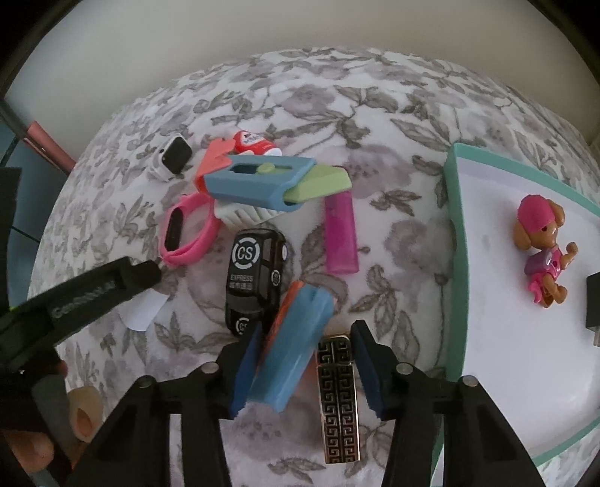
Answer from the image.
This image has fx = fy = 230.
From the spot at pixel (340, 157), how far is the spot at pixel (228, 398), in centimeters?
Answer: ~17.7 centimeters
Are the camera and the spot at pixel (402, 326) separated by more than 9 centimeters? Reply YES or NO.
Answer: YES
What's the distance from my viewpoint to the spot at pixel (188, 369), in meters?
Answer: ~0.141 meters
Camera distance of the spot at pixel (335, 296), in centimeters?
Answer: ~14.0 centimeters
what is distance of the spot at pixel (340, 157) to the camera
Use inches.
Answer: ~6.7 inches
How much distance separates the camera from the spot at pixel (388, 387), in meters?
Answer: ~0.070 meters
